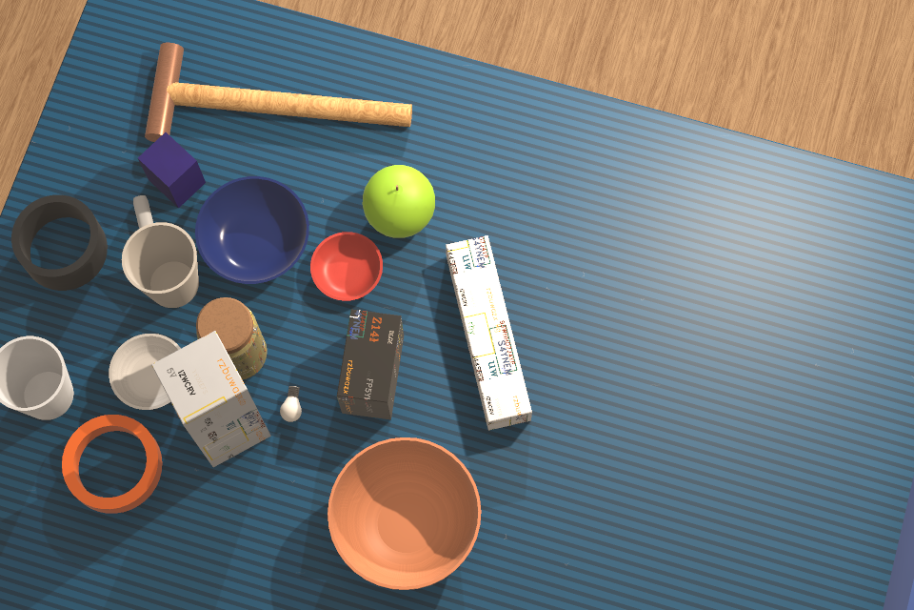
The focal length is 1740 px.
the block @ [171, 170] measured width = 0.07 m.
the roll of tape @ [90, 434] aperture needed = 0.10 m.
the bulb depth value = 1.82 m.
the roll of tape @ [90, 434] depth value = 1.81 m.
